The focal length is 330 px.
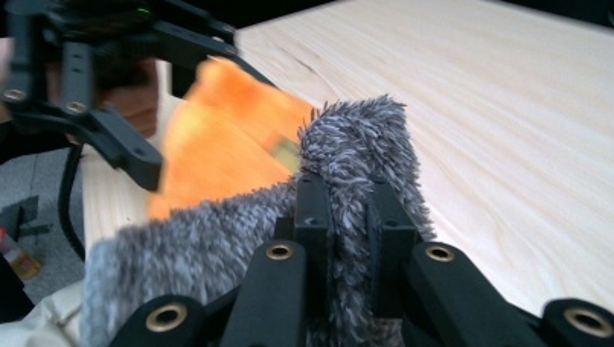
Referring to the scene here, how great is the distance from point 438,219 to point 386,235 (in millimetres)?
171

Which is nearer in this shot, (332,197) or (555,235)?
(332,197)

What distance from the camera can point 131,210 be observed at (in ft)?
0.846

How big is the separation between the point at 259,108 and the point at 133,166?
62mm

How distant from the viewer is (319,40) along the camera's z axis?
464 millimetres

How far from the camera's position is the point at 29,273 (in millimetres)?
1030

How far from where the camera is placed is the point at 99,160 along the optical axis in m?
0.310

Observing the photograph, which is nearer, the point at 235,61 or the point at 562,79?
the point at 235,61

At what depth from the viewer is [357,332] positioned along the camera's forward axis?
0.076m

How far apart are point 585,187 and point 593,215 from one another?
0.085 feet

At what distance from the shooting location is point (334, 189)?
0.091 metres

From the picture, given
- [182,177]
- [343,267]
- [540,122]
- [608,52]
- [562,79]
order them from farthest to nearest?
[608,52]
[562,79]
[540,122]
[182,177]
[343,267]

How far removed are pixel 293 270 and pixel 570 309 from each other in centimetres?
4.7

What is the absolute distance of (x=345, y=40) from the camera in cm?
45.6

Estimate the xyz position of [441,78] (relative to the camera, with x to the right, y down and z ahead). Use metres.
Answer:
(0.146, -0.104, 0.359)

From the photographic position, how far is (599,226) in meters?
0.210

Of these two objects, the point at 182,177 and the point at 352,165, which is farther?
the point at 182,177

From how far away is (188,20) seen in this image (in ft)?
0.665

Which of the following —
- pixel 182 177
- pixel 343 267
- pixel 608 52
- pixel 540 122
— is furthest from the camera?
pixel 608 52

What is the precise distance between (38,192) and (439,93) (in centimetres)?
157.6

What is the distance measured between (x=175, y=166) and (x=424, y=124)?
0.228 m

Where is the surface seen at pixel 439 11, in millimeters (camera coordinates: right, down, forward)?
(202, -248, 503)

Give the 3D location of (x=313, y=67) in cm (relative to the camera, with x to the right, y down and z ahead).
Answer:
(0.7, -12.9, 40.5)
